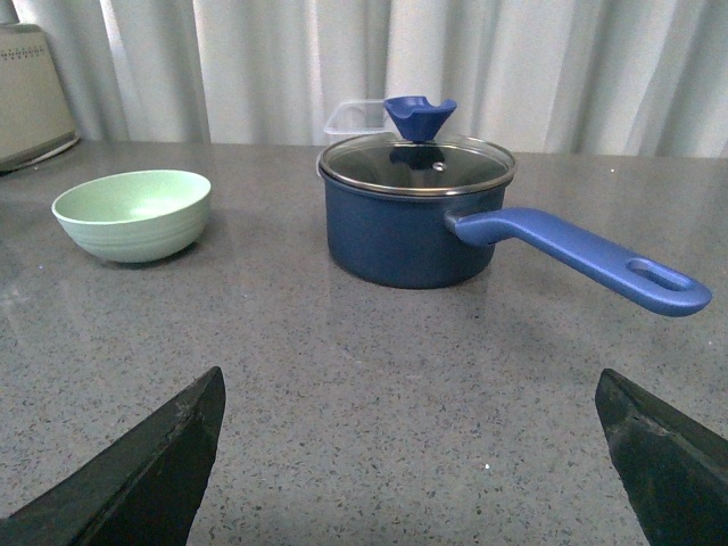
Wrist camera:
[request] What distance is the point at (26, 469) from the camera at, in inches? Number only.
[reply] 9.3
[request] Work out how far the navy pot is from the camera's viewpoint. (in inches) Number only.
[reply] 14.0
